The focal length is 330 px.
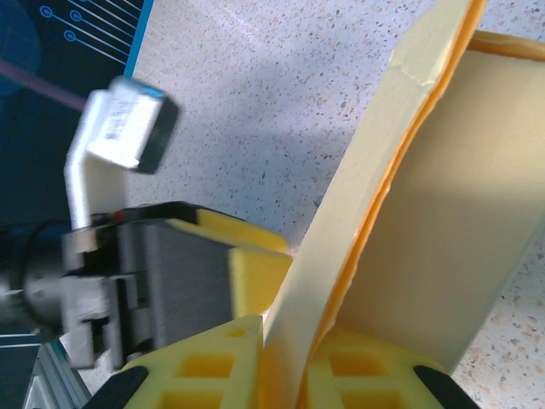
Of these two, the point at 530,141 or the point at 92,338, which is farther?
the point at 92,338

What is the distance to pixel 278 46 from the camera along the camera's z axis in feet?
1.001

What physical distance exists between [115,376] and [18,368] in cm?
70.1

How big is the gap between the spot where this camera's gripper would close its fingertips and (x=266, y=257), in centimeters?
5.3

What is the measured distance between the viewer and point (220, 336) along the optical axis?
0.251 feet

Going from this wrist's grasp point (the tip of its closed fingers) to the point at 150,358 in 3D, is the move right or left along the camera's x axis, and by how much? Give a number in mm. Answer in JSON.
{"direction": "left", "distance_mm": 27}

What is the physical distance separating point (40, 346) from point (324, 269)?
27.94 inches

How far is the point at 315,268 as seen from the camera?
0.246 ft

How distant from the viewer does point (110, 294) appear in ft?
0.445

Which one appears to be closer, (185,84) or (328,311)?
(328,311)

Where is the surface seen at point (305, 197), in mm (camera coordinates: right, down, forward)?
(23, -8, 244)

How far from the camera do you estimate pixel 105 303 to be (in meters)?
0.136

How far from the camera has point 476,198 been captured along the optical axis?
0.082m

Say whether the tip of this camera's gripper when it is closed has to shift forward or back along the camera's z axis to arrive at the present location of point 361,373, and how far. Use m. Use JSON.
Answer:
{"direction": "back", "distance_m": 0.022}

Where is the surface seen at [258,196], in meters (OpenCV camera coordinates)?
(-0.013, -0.010, 0.279)

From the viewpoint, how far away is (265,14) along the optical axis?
0.330 m

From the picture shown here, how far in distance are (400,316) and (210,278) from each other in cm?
7.5

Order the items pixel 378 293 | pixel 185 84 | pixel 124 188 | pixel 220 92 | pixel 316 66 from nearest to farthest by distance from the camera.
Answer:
pixel 378 293 < pixel 124 188 < pixel 316 66 < pixel 220 92 < pixel 185 84

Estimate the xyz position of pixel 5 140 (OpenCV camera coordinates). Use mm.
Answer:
(-429, -108, 527)

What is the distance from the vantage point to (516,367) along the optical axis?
0.464ft

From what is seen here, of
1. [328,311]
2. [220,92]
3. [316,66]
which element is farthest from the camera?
[220,92]

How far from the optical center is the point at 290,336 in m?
0.074

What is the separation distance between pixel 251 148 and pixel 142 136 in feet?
0.501

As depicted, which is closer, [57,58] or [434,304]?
[434,304]

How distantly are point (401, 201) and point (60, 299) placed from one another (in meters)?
0.160

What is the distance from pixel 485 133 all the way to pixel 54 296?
0.606ft

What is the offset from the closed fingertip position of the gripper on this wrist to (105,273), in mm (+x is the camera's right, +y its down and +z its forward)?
(-72, -7, 46)
